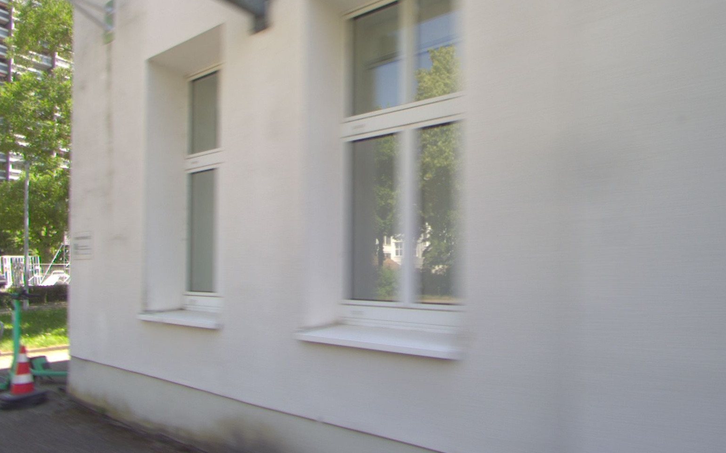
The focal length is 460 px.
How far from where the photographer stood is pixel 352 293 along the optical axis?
11.1 ft

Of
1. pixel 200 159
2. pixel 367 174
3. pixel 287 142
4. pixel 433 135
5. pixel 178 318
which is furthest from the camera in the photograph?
pixel 200 159

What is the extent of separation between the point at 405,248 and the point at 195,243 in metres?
2.50

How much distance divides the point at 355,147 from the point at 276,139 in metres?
0.56

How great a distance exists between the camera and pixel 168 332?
3918mm

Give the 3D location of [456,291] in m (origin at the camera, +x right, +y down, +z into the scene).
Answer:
(0.70, 0.46, 3.35)

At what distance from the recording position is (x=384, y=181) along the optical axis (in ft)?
12.5

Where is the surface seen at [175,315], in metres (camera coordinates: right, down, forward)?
(-1.80, 0.83, 4.50)

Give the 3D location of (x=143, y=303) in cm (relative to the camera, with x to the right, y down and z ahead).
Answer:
(-200, 68, 430)

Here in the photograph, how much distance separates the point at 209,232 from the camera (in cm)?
490

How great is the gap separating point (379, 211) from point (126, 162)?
258cm

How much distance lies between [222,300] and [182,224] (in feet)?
3.01

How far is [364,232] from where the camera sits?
146 inches

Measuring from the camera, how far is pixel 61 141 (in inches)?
600

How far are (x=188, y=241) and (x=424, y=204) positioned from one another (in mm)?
2617

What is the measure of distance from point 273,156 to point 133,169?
1.95 m

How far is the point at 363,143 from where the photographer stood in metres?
3.34

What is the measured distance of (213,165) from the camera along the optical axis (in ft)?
14.6

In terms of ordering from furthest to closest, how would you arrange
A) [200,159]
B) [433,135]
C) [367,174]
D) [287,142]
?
[200,159], [367,174], [287,142], [433,135]

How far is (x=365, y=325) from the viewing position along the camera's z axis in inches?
126

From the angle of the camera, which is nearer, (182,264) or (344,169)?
(344,169)
